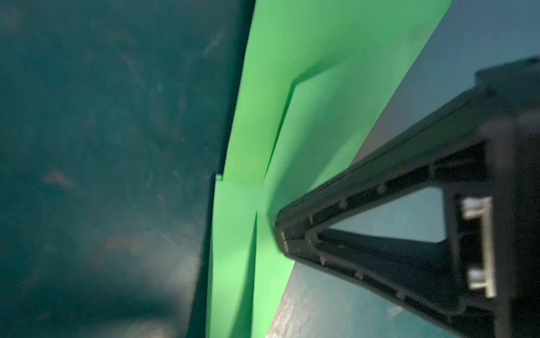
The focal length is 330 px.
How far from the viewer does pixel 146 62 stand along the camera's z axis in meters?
0.107

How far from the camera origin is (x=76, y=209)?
95mm

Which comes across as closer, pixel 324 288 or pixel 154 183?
pixel 154 183

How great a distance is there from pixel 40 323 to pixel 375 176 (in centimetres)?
9.9

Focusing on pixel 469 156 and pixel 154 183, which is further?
pixel 154 183

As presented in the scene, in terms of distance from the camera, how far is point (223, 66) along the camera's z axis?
0.120m

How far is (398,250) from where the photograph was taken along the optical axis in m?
0.107

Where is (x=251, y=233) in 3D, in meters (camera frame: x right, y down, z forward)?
(-0.007, 0.023, 0.123)

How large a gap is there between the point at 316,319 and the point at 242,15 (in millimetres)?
118

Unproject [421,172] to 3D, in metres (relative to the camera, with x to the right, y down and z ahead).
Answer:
(0.041, 0.001, 0.085)

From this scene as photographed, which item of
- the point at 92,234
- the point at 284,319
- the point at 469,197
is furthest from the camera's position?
the point at 284,319

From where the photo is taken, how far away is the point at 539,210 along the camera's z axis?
6.7 cm

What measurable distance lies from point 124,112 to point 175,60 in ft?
0.076

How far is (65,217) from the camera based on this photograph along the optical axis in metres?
0.094

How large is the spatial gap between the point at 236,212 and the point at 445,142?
2.87 inches

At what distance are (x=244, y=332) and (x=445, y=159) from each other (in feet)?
0.294

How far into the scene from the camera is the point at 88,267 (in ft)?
0.315

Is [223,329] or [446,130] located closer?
[446,130]

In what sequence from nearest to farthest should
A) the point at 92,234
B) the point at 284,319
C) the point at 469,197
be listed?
the point at 469,197 < the point at 92,234 < the point at 284,319

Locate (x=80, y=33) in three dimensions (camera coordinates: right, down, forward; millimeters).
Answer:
(-52, -34, 99)

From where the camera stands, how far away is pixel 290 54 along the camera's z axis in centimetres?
13.4

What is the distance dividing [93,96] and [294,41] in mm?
76

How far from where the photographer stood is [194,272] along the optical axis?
112 millimetres
